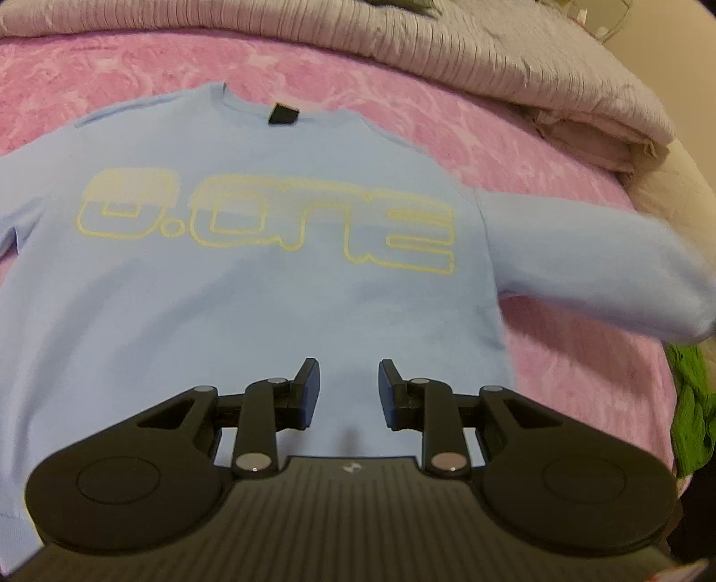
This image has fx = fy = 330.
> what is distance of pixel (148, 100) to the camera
30.0 cm
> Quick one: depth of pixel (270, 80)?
38.0 cm
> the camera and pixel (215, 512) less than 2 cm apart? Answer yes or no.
No
